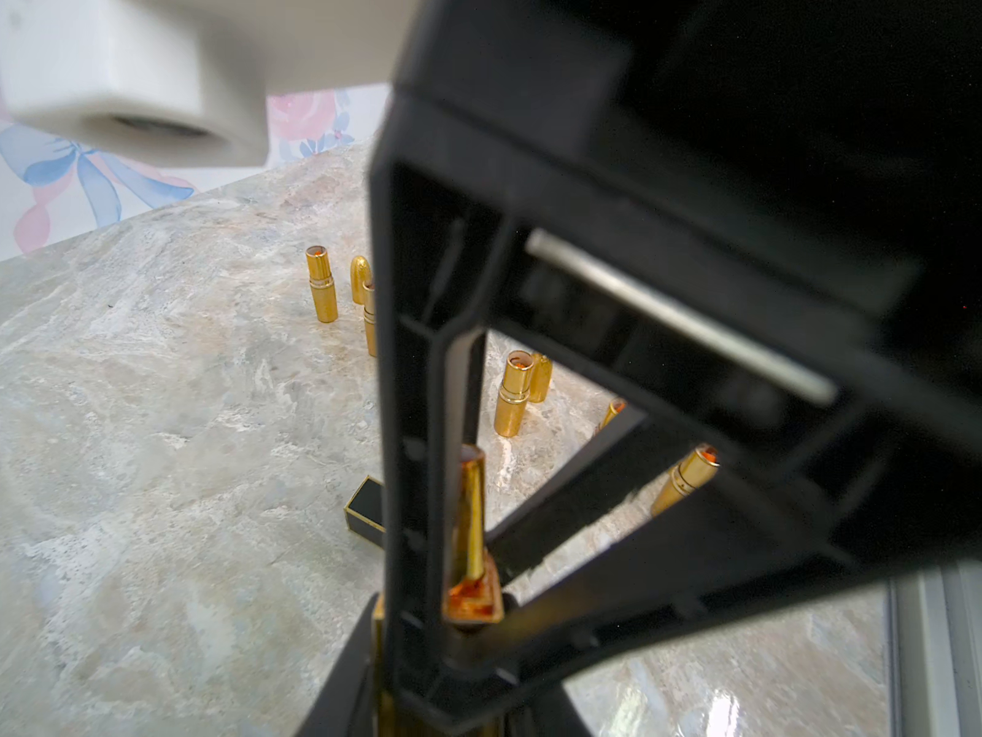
Question: How far the fingers are from the gold bullet-shaped lipstick at (323, 290) (centimetres)?
Answer: 29.1

